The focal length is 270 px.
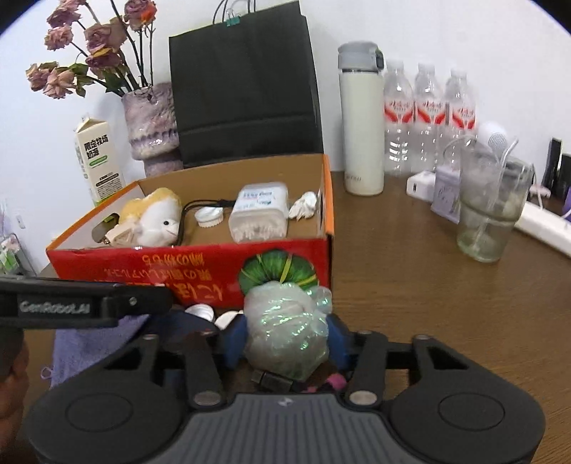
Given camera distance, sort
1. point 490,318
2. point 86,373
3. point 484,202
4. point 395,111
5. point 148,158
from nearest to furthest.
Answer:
1. point 86,373
2. point 490,318
3. point 484,202
4. point 395,111
5. point 148,158

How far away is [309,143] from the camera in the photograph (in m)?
0.387

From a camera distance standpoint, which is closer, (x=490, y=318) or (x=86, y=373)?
(x=86, y=373)

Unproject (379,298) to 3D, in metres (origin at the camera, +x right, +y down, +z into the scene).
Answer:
(0.077, 0.035, 0.212)

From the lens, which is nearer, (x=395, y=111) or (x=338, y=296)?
(x=338, y=296)

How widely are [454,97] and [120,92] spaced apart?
0.642m

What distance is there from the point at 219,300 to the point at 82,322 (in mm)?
125

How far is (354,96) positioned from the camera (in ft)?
1.004

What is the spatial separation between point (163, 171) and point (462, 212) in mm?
512

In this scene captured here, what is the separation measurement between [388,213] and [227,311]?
24.2 centimetres

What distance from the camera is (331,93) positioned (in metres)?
0.426

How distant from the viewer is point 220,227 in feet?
1.123

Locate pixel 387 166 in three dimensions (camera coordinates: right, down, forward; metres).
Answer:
(0.184, -0.167, 0.444)

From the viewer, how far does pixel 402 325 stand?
0.605 feet

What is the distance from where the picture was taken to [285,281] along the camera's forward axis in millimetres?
185

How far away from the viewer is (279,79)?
33.6 cm

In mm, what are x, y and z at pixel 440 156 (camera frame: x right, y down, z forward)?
(285, -186, 406)

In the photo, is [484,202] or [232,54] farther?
[232,54]

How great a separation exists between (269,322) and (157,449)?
0.314 ft

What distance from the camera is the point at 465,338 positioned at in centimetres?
16.2

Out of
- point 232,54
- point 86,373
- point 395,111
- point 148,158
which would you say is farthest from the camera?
point 148,158

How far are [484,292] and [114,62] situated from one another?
0.616 m

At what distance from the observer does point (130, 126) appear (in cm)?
40.8
